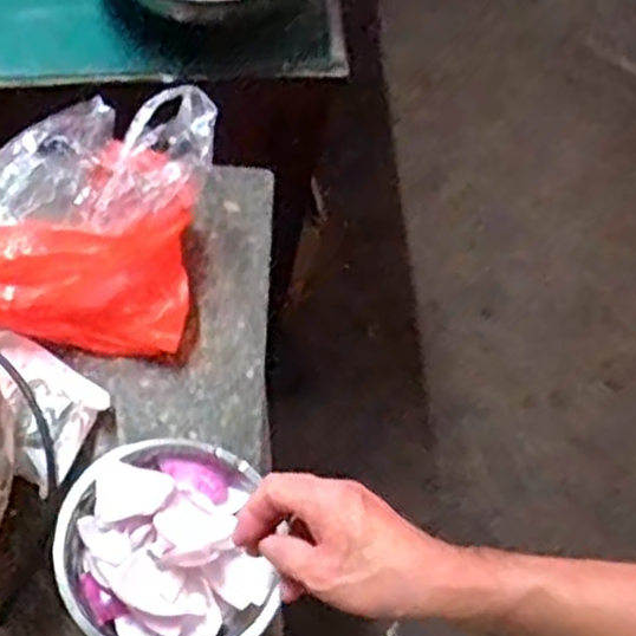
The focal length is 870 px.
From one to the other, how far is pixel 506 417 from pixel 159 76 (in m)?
1.047

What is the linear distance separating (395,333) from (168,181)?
1093 millimetres

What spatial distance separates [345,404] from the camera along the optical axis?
1662 mm

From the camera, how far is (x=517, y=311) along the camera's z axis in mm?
1776

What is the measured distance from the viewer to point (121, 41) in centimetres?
84.2

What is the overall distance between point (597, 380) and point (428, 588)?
1.362 meters

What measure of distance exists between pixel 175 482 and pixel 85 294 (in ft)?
0.568

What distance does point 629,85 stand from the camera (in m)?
2.213

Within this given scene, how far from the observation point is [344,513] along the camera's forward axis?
49.0 centimetres

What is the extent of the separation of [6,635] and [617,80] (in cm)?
197.8

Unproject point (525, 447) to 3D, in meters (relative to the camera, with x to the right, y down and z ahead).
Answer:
(0.362, 0.241, 1.626)

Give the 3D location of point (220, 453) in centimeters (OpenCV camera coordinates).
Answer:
(-7.1, 9.9, 62.3)

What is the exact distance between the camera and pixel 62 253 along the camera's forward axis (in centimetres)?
62.5

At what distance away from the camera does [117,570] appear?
56.4 cm

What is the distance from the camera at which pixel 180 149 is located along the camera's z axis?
69.4cm

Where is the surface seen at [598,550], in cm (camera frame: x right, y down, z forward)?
(49.2, 42.2, 161.0)

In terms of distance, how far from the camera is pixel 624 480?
1.625m

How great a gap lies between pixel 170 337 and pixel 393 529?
0.874 feet
